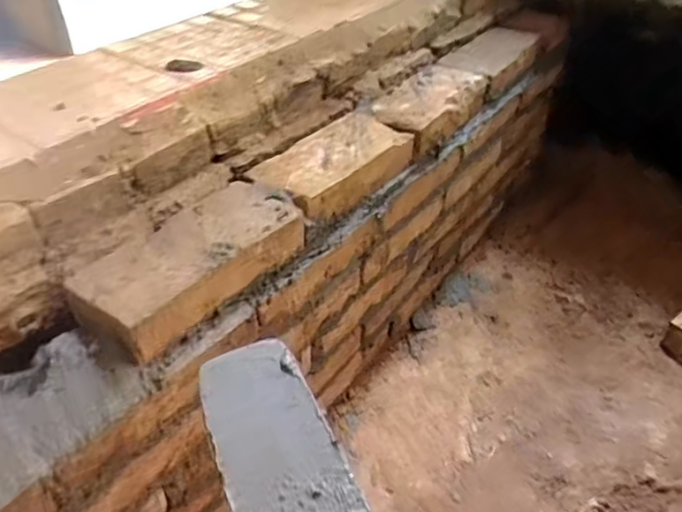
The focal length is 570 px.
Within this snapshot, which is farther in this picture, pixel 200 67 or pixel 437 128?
pixel 437 128

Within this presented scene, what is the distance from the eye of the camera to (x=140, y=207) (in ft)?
2.077

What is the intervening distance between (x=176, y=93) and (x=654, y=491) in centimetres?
87.2

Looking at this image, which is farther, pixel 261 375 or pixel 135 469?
pixel 135 469

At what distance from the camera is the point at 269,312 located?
0.650 m

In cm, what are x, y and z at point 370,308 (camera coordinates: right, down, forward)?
(4.7, 8.3, 90.4)

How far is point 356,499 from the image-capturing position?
0.328m

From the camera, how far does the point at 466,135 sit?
975mm

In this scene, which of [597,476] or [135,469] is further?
[597,476]

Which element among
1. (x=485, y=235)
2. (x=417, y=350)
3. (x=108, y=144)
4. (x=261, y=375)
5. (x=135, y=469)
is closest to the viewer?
(x=261, y=375)

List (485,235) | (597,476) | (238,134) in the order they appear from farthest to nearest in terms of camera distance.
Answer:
(485,235)
(597,476)
(238,134)

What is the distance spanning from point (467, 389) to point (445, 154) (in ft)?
1.299

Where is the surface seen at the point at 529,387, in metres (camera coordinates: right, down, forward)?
(0.325, 0.226, 0.990)

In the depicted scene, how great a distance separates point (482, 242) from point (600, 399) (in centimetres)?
46.1

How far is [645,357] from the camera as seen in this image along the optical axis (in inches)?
40.72

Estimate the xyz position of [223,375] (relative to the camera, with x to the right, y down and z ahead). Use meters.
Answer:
(-0.072, 0.074, 0.354)

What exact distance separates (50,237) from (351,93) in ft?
1.642

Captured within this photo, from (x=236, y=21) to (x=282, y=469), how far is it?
0.769 metres

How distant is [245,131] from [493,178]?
65.6 centimetres

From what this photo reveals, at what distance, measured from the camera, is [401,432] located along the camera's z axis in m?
0.899

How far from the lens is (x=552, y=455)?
881mm

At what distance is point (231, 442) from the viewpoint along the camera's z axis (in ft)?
1.089

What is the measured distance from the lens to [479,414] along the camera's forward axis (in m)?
0.933
